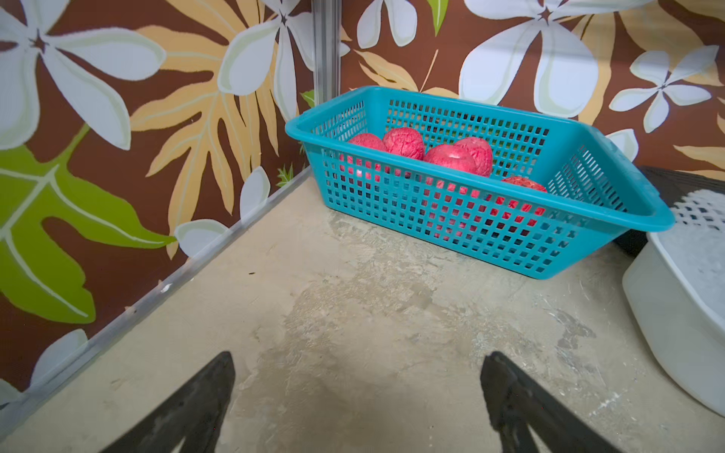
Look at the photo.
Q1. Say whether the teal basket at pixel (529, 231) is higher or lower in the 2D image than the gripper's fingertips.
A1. higher

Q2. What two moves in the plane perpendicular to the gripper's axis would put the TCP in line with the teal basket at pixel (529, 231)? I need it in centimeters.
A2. right 15.7; down 2.5

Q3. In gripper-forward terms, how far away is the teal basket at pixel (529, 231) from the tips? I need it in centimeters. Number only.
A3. 14.5

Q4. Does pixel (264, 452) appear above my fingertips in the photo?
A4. no

